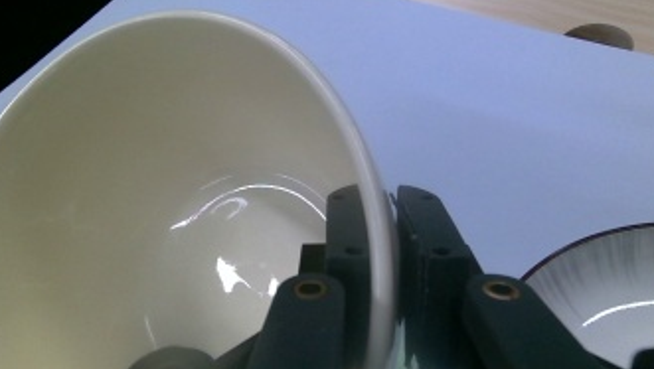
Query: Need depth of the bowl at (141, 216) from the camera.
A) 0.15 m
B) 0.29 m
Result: A
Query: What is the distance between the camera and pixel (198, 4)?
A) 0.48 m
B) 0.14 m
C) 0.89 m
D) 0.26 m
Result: A
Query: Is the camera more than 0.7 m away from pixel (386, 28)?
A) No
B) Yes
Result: A
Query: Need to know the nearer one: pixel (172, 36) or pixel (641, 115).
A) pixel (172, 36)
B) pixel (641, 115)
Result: A
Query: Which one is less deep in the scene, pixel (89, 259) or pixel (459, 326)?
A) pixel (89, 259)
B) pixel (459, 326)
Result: B
